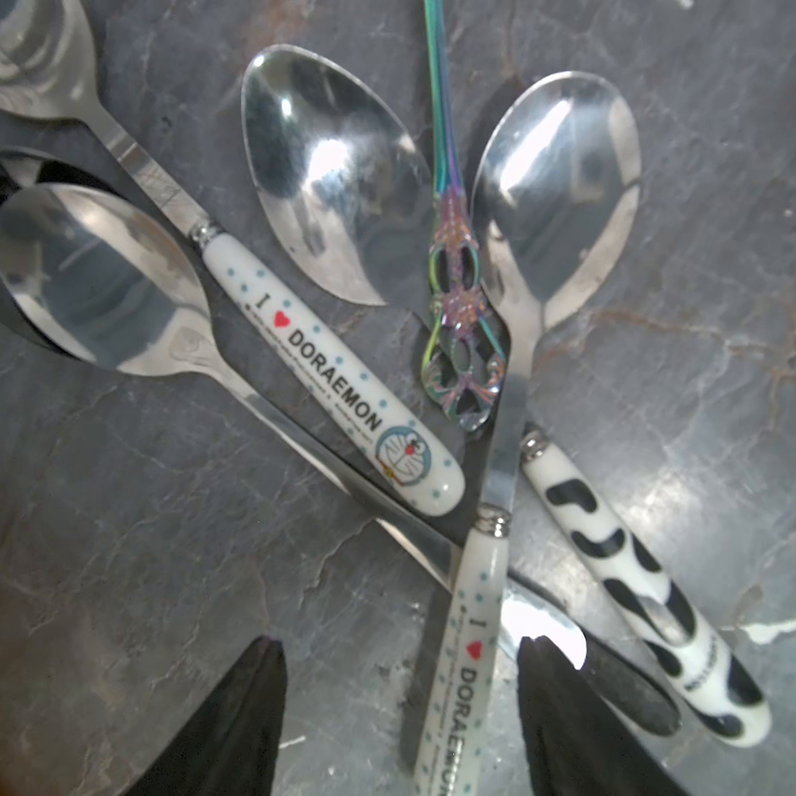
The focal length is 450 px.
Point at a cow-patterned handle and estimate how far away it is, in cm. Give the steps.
Location: (643, 592)
Edge pixels: (615, 608), (664, 570)
Span in pixels = √((664 − 615)² + (608 − 570)²) = 62 px
Physical span ≈ 1.4 cm
Distance = focal length × physical span ÷ span in pixels = 450 × 1.4 ÷ 62 = 10.2 cm
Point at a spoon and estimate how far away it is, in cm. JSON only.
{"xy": [464, 663], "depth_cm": 10.5}
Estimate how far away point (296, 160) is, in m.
0.107
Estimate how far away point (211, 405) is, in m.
0.117
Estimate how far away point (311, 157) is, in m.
0.107
